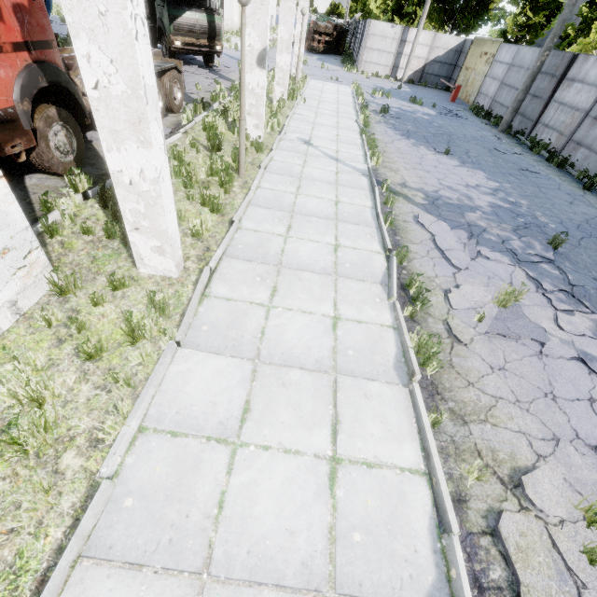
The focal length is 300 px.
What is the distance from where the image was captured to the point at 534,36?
26.2m

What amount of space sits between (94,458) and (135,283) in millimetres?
2453

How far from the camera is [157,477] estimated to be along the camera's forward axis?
8.94ft

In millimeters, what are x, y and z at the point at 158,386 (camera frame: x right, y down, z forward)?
(-1560, 979, 3316)

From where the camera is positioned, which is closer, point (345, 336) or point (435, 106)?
point (345, 336)

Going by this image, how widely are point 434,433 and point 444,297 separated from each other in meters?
2.63

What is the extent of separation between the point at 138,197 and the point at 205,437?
9.79ft

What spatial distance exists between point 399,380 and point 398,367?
0.20m

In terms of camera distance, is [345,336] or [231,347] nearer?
[231,347]

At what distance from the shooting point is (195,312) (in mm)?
4199

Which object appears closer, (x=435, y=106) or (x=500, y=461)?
(x=500, y=461)

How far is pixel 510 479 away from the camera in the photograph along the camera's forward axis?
10.3 feet

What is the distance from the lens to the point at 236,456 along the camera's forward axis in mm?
2939

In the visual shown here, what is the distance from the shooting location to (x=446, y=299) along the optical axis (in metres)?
5.21

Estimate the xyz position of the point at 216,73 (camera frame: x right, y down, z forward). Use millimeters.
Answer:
(-4828, -13325, 17656)

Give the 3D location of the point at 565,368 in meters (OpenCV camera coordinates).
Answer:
(3.96, 1.04, 4.43)

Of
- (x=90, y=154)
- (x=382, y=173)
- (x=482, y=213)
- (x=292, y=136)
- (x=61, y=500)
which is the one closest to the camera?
(x=61, y=500)

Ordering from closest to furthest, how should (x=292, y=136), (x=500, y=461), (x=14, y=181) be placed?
(x=500, y=461) → (x=14, y=181) → (x=292, y=136)

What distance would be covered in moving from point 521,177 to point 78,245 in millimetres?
13973

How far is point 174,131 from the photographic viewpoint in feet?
30.7

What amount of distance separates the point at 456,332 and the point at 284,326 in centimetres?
264

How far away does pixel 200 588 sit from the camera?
225cm

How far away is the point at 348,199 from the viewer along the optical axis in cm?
762
